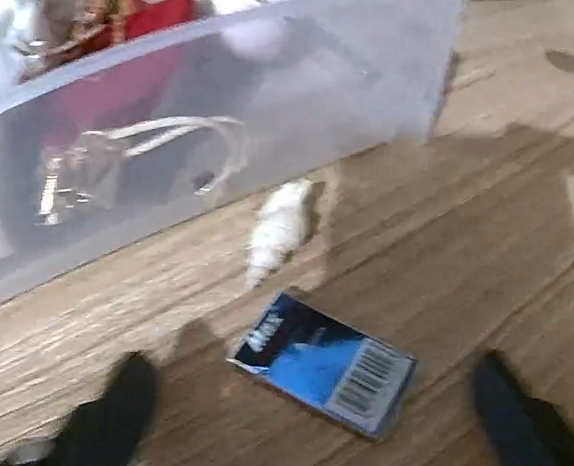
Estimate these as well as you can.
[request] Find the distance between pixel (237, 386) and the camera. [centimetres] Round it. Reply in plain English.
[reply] Pixel (237, 386) has a depth from the camera of 12 centimetres.
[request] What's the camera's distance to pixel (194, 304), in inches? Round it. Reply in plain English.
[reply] Relative to the camera, pixel (194, 304) sits at a depth of 5 inches.
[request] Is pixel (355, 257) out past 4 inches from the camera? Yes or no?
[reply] Yes
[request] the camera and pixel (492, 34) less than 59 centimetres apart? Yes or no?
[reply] Yes
